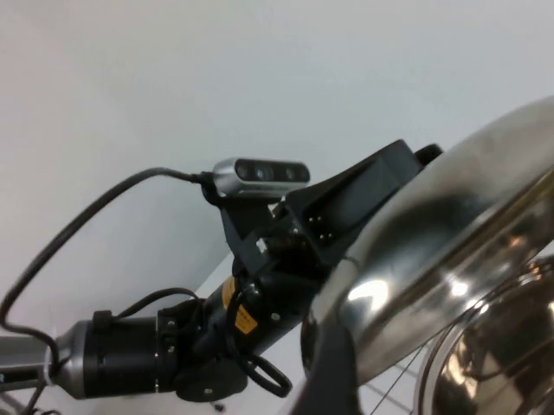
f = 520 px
How far into the scene is the surface at column 363, row 137, counting from the camera (millimeters)?
771
Along the viewing direction, how far away is the surface at column 154, row 207 (millimeters)?
1041
I'm wondering how far the surface at column 363, row 137 is from the surface at column 210, row 79. (Unit: millimeters)
324
What distance is the surface at column 126, row 272 from the camera at (millimeters)?
1070
Could you estimate how far the surface at column 278, row 155 is from the camera (millimeters)?
1010
Quick one: the surface at column 549, row 47 or the surface at column 210, row 79, which is farther out from the camera?
surface at column 210, row 79
What's the length of the vector from the surface at column 278, row 155 to the surface at column 22, row 314 (millimeters)?
580
